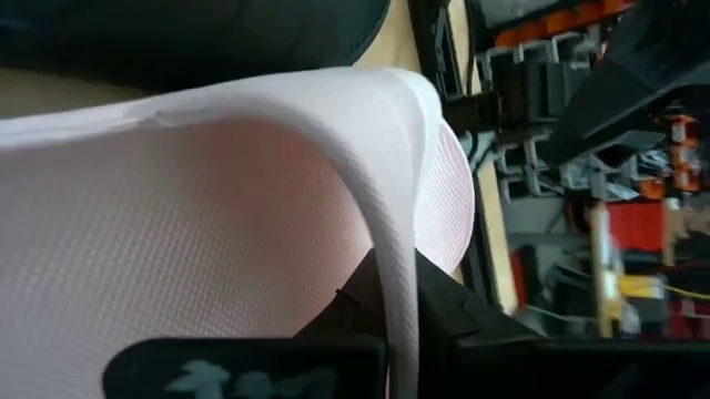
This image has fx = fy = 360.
Operator: How far does the camera sit from the spot at <547, 288> in m?
Robot: Around 2.64 metres
Operator: Estimate the camera's range to the spot at <540, 178>. Measure in m.
Robot: Around 2.07 metres
Operator: Compute the depth of the spot at <635, 78> in camera coordinates. Measure in m.
Robot: Around 0.18 metres
Operator: How far is the spot at <635, 303> from where the picture was taken in m?
Robot: Around 2.22 metres
Operator: In this picture, how far from the camera is the spot at <445, 296> in m?
Robot: Around 0.07 metres
Operator: How far does the camera sit from the spot at <529, 284> in m?
Robot: Around 2.48 metres
Operator: If you measured straight from the spot at <547, 288> to the spot at <635, 78> with a ruler, what would you get in m?
Robot: Around 2.86 metres
Operator: What's the z-distance of the spot at <433, 311> from the camera in m?
Robot: Around 0.07 metres
